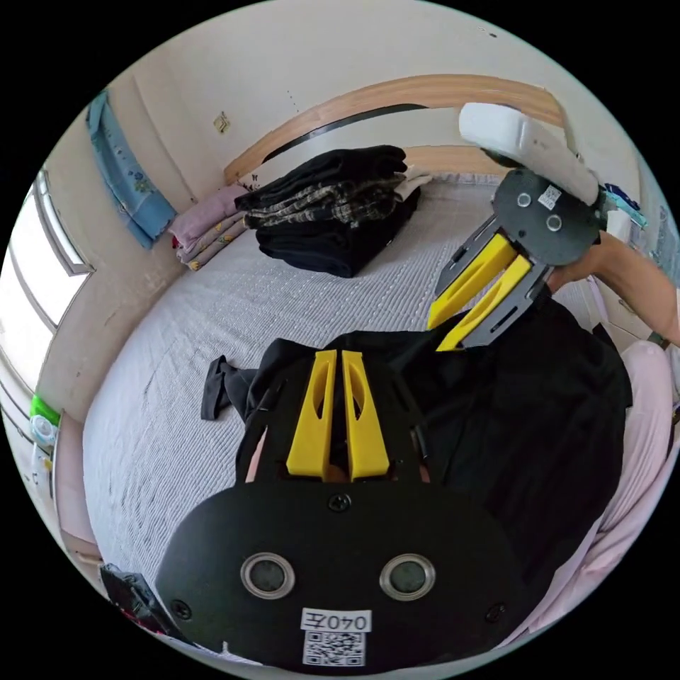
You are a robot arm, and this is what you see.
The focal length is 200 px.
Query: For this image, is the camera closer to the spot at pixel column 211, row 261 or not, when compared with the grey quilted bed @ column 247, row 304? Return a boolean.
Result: False
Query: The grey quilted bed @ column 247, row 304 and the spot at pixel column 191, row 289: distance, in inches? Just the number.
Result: 25.8
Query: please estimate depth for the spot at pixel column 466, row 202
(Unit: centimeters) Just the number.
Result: 51.2
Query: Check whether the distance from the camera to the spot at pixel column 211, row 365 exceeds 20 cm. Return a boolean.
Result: True
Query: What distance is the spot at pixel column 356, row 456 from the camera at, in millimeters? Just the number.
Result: 64
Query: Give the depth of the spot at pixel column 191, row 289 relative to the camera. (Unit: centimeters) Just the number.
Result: 84.6
